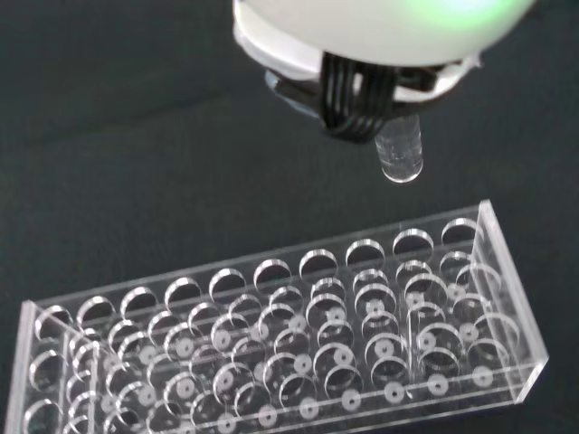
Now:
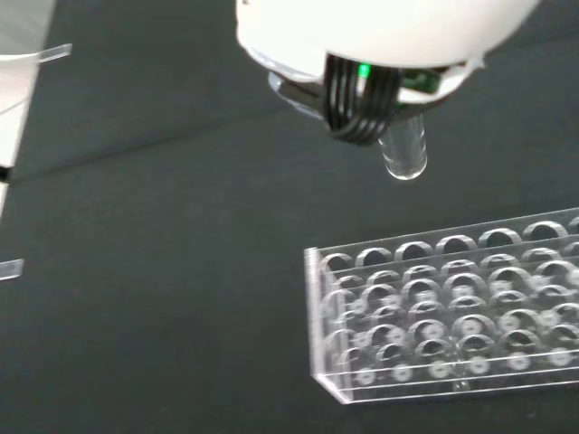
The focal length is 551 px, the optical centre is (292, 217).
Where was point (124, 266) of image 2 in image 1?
out of view
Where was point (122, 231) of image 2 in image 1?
out of view
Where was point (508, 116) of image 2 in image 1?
[293, 141]
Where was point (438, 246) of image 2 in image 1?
[210, 284]
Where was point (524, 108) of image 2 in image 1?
[308, 134]
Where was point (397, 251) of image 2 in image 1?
[167, 292]
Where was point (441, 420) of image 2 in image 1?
out of view
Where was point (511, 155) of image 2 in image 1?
[292, 182]
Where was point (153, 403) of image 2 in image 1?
out of view
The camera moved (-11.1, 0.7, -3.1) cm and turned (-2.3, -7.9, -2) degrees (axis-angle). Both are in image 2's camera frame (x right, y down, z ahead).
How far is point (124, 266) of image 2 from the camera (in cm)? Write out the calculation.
In image 1: out of view, so can't triangulate
Depth by eye ≈ 48.0 cm
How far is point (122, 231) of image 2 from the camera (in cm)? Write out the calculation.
In image 1: out of view, so can't triangulate
Depth by eye ≈ 50.0 cm
